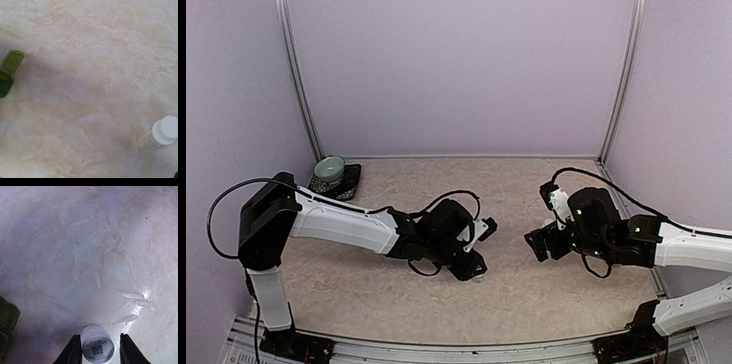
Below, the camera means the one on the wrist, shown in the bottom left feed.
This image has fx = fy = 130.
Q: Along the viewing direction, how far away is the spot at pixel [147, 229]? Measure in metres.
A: About 0.183 m from the camera.
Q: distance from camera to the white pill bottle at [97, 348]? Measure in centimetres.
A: About 8.8 cm.
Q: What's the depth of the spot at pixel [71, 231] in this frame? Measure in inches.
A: Close to 6.5 in.
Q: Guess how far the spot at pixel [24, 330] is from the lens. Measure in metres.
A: I'd say 0.130 m.
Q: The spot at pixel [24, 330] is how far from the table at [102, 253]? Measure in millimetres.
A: That's roughly 134 mm.
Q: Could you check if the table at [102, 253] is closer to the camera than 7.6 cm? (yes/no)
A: no
